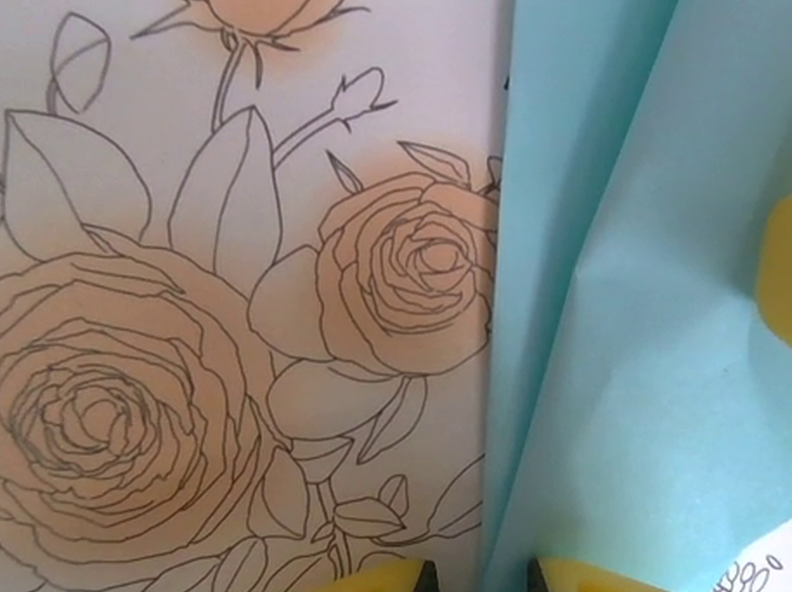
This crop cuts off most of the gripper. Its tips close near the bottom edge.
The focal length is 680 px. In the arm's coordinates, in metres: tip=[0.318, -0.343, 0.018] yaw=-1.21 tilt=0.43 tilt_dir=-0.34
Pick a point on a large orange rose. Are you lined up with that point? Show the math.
Large orange rose: pixel (90, 392)
Spot straight below the gripper: (478, 581)
Error right in the image ≈ -0.047 m
Error up in the image ≈ 0.031 m
Image right, in the arm's axes = (cos(yaw), sin(yaw)) = (cos(-1.21), sin(-1.21)) = (0.353, -0.936)
Image up, in the arm's axes = (-sin(yaw), cos(yaw)) = (0.936, 0.353)
Move = error right · image right + error up · image up = -0.047 · (0.353, -0.936) + 0.031 · (0.936, 0.353) = (0.012, 0.055) m
Target = tip + move = (0.318, -0.343) + (0.012, 0.055) = (0.330, -0.288) m
Distance to move = √(0.012² + 0.055²) = 0.056 m
Lined up (within 0.02 m)? 0.056 ≥ 0.02, so no
